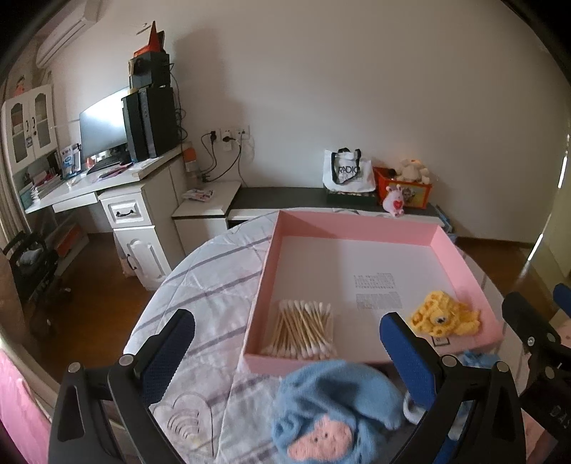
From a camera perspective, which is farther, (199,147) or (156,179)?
(199,147)

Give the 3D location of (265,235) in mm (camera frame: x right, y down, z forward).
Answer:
(-41, -27, 406)

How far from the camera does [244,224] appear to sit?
1.438 feet

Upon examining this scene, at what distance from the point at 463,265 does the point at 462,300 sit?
5.5 cm

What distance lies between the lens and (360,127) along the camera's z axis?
1186 millimetres

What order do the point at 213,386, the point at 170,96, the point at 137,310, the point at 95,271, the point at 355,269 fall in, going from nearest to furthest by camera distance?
the point at 213,386, the point at 355,269, the point at 170,96, the point at 137,310, the point at 95,271

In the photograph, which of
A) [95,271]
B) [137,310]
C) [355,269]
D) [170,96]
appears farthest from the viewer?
[95,271]

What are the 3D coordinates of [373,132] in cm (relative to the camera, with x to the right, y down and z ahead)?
(54.2, -74.5, 119.9)

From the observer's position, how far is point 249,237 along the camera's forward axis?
0.405 m

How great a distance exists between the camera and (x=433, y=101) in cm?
100.2

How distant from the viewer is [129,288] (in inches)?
51.71

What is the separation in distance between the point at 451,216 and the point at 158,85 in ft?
7.610

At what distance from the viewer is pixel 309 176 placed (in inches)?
55.21

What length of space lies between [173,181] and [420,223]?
48.67 inches

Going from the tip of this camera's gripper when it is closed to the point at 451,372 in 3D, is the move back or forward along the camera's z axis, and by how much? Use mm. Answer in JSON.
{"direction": "back", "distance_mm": 75}

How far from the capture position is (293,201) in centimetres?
128.4

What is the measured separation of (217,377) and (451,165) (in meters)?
1.860

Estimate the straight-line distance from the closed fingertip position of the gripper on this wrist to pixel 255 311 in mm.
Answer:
108

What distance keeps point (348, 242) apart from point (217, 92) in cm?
126.6

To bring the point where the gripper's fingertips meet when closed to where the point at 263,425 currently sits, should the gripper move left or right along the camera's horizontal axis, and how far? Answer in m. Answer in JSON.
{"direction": "left", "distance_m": 0.023}

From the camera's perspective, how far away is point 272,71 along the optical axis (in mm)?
991

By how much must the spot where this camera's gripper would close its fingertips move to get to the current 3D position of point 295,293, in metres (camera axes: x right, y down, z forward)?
(0.010, 0.024, 0.170)

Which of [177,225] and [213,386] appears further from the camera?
[177,225]

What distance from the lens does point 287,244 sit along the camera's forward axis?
0.389 metres

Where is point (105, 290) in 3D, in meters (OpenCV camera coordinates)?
(-1.392, 0.305, 1.274)

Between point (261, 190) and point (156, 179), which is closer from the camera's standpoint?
point (156, 179)

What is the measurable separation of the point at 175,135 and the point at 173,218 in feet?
1.715
